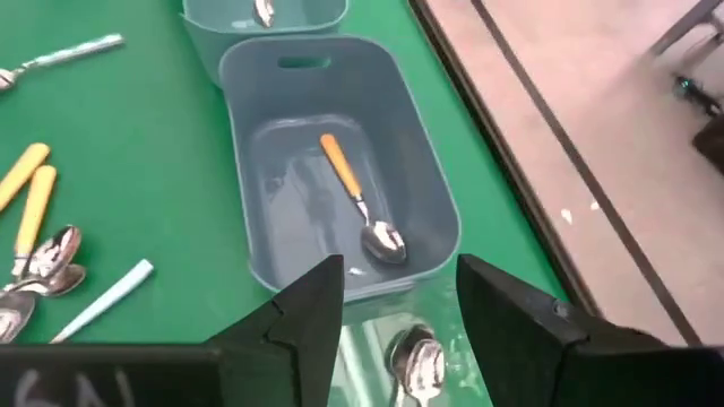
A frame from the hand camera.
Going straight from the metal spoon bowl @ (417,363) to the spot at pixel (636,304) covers 1504 mm.
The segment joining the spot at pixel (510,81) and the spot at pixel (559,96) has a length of 271 mm.
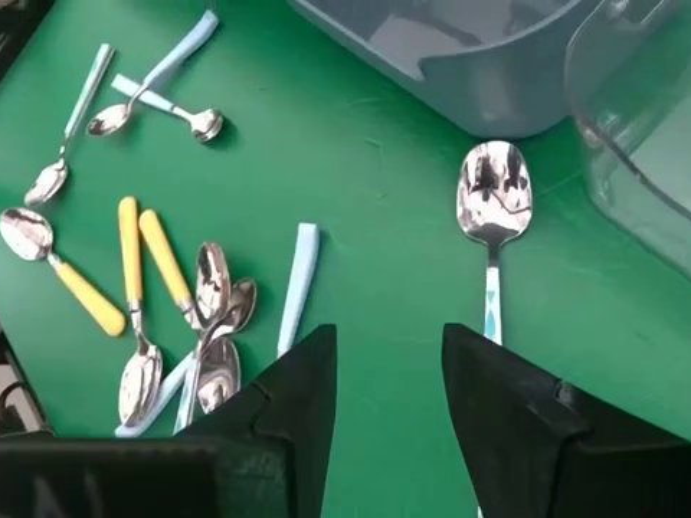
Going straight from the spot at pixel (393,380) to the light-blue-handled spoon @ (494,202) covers 117 mm.
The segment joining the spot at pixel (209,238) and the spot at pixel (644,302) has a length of 285 mm.
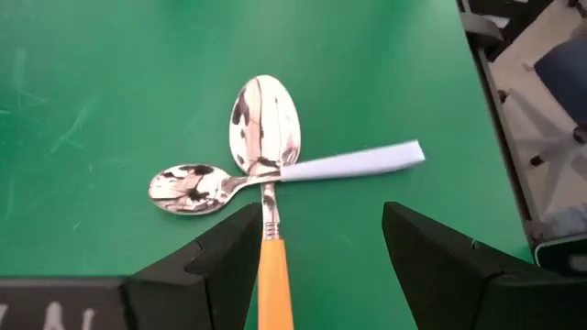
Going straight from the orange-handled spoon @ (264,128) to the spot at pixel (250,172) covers 26 mm.
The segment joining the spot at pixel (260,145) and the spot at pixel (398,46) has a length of 151 mm.
